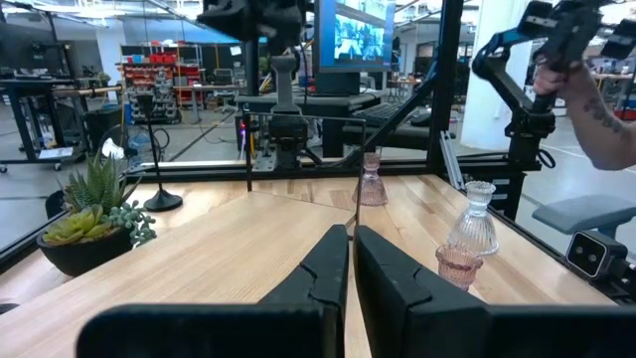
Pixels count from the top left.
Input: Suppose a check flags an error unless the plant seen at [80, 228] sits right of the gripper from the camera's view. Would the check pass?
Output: No
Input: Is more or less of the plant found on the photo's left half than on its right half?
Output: More
